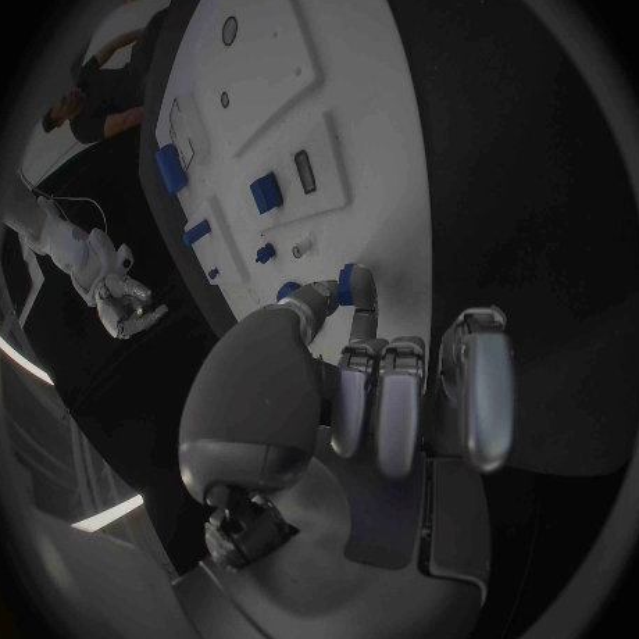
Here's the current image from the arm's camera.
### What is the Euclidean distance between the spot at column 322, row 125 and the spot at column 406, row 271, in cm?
My estimate is 9.4 cm.

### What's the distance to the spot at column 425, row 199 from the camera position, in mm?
Depth: 90 mm.

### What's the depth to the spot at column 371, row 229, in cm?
Looks like 12.2 cm.

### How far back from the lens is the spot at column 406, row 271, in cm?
The camera is 12.3 cm from the spot at column 406, row 271.

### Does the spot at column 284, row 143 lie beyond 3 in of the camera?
yes

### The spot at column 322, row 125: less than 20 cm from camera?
yes

